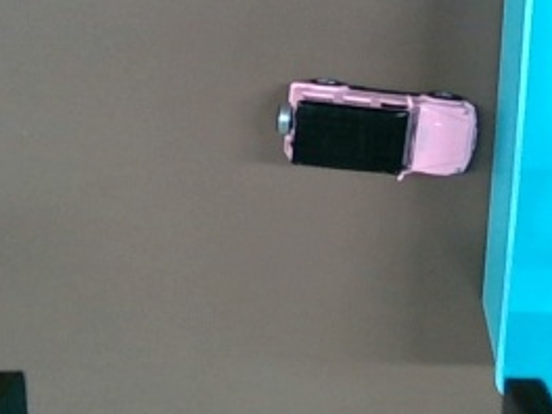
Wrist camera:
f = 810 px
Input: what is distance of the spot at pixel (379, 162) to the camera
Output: 19.7 inches
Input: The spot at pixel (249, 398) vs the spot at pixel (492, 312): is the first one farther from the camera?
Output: yes
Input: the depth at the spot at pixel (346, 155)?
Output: 19.8 inches
